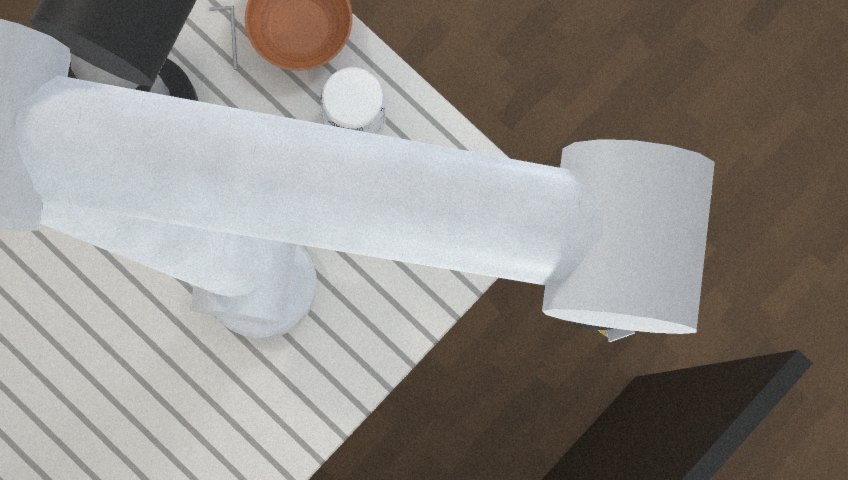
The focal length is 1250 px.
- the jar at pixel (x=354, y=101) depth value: 4.5 feet
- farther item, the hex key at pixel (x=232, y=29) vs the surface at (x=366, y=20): the surface at (x=366, y=20)
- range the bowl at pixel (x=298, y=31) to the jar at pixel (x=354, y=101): 0.6 feet
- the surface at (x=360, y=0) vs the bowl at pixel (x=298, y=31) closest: the bowl at pixel (x=298, y=31)
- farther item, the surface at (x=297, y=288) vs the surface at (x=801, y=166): the surface at (x=801, y=166)
